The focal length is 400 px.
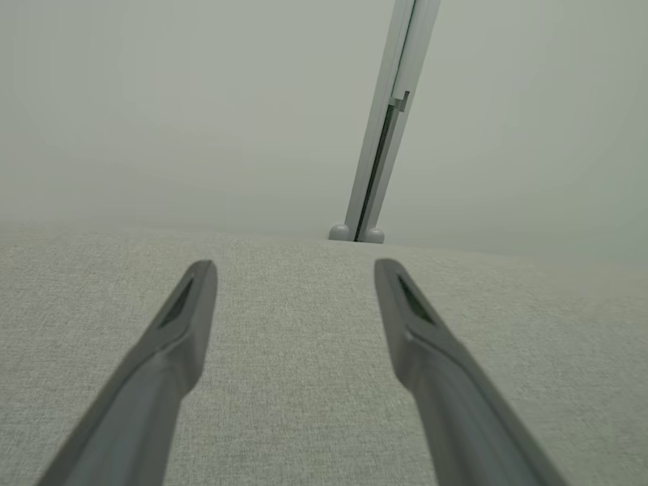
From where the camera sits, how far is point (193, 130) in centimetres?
67.2

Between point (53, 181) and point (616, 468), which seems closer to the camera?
point (616, 468)

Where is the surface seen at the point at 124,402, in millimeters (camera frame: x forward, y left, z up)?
(62, 32, -26)

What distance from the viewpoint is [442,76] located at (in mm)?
698

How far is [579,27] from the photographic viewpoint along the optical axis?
27.15 inches

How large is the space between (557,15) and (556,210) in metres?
0.383

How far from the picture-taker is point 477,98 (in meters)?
0.726

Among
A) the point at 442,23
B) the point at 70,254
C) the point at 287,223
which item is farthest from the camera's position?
the point at 287,223

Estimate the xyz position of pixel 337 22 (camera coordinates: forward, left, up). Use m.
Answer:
(0.628, -0.020, 0.350)

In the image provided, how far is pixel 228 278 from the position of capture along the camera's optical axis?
13.50 inches

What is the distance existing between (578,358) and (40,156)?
79.6 centimetres

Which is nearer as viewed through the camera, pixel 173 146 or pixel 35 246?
pixel 35 246

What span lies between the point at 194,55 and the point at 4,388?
556mm

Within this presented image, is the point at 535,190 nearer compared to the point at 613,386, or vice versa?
the point at 613,386

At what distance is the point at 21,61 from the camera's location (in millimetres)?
574

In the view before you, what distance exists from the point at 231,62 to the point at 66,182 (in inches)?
14.22

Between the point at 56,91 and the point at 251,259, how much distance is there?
1.613ft

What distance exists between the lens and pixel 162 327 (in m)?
0.079

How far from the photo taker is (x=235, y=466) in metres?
0.195

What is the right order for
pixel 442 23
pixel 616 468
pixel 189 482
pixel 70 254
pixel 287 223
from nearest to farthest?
1. pixel 189 482
2. pixel 616 468
3. pixel 70 254
4. pixel 442 23
5. pixel 287 223

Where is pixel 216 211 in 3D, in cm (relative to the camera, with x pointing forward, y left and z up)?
(75.2, 20.6, 5.9)

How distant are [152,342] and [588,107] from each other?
0.914m

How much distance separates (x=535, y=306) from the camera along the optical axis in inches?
15.16
